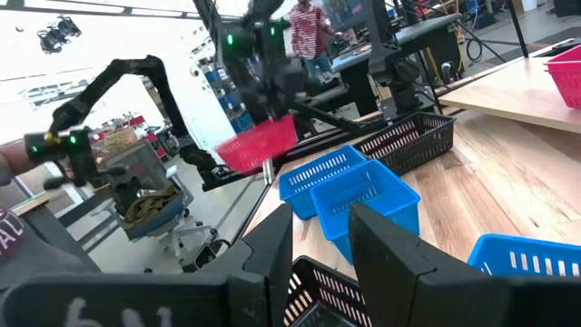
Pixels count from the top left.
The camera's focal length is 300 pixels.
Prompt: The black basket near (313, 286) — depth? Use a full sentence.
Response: The range from the camera to the black basket near (313, 286) is 13.0 inches.

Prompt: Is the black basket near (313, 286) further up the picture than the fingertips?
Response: No.

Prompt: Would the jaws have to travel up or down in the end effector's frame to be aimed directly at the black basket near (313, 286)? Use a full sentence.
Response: For pointing at the black basket near (313, 286), the required vertical shift in the gripper frame is down.

